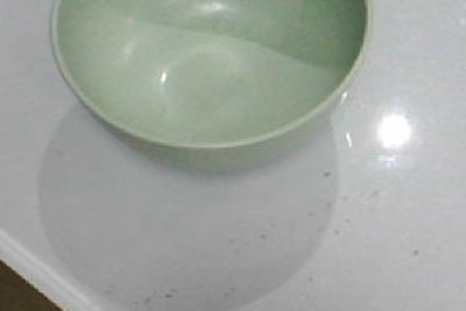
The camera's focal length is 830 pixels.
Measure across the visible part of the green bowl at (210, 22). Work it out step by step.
True span ~ 12.8 cm
Edges: (53, 24), (367, 24)
Apparent span = 367 - 53 = 314 px
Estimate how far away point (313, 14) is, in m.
0.381
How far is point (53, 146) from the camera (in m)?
0.385
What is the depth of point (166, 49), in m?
0.397
